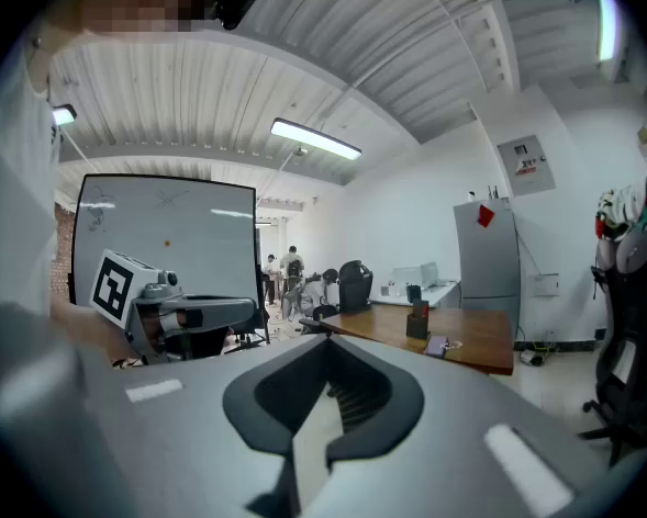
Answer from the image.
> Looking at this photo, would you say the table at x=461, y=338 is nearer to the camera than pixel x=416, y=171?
Yes
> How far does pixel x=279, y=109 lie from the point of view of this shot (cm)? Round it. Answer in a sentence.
Pixel x=279, y=109 appears at a camera distance of 151 centimeters.
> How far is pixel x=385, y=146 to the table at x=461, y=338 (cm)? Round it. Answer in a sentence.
Measured point to point, pixel x=385, y=146 and the table at x=461, y=338 are 273 centimeters apart.
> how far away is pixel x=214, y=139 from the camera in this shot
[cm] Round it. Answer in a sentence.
The z-distance from the camera to pixel x=214, y=139 is 178 centimeters.
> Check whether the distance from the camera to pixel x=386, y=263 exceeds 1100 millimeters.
Yes
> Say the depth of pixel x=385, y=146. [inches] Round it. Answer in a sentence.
Looking through the camera, pixel x=385, y=146 is about 87 inches away.
